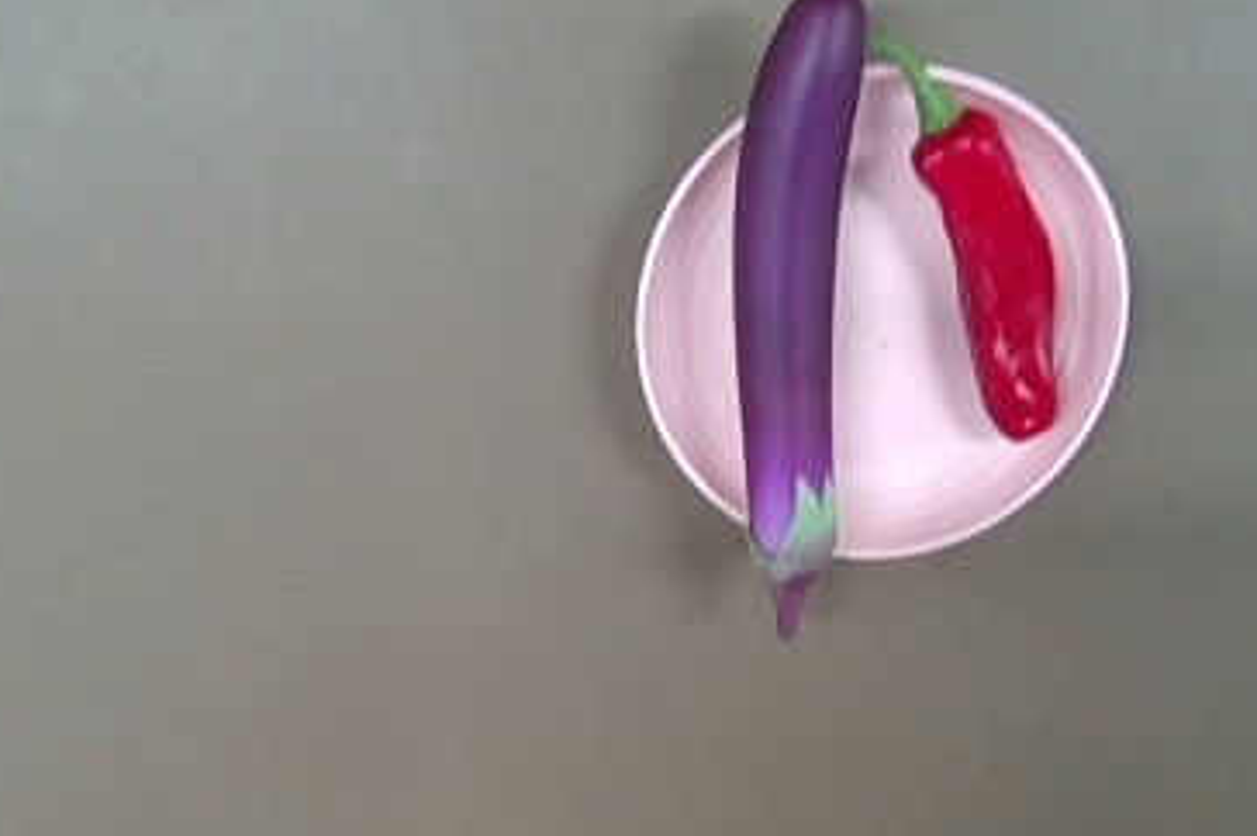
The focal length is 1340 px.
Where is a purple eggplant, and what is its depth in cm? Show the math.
Location: (792, 153)
Opposite edges: (736, 302), (832, 308)
Size in pixels = sqrt((832 - 736)^2 + (308 - 302)^2) = 96 px
Physical size ≈ 3.7 cm
Distance from the camera = focal length * physical size / size in pixels = 1340 * 3.7 / 96 = 51.6 cm
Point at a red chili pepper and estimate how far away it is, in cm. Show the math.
Location: (961, 160)
Opposite edges: (945, 91), (1049, 428)
Size in pixels = sqrt((1049 - 945)^2 + (428 - 91)^2) = 353 px
Physical size ≈ 14.1 cm
Distance from the camera = focal length * physical size / size in pixels = 1340 * 14.1 / 353 = 53.5 cm
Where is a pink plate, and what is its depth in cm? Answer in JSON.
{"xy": [930, 475], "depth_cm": 57.9}
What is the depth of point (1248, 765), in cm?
61.9
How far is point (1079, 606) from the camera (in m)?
0.602
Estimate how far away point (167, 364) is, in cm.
58.5
